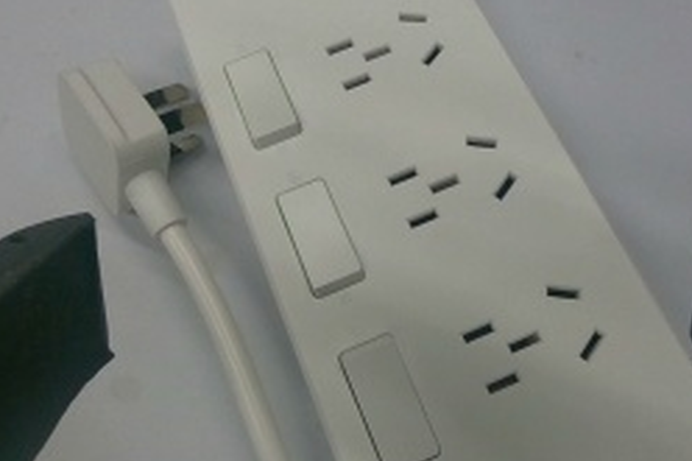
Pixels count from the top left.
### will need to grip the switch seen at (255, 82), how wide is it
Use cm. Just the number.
1.2

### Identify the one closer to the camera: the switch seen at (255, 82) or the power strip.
power strip

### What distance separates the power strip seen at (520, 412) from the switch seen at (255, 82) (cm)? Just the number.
11.0

